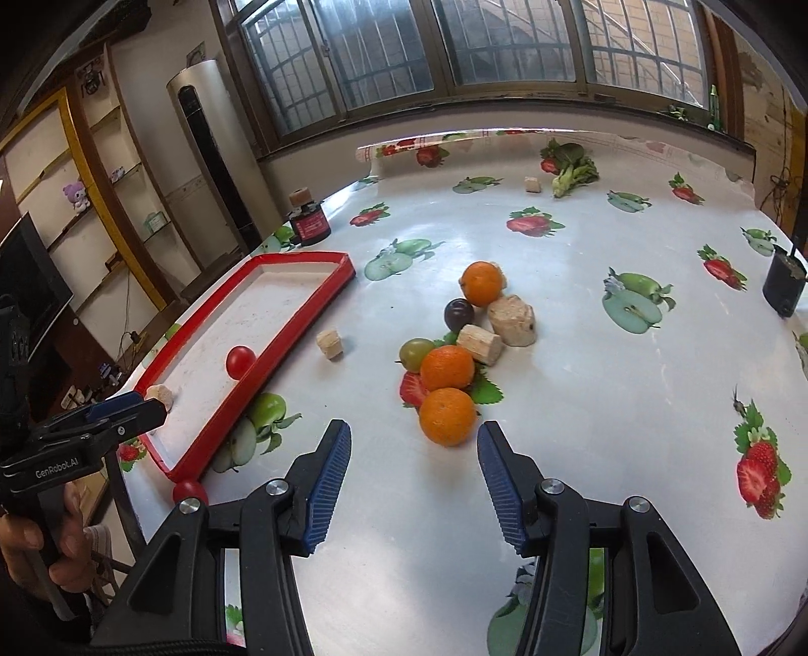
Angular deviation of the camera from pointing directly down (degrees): 49
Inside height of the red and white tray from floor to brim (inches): 1.1
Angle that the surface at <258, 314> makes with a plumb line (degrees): 90
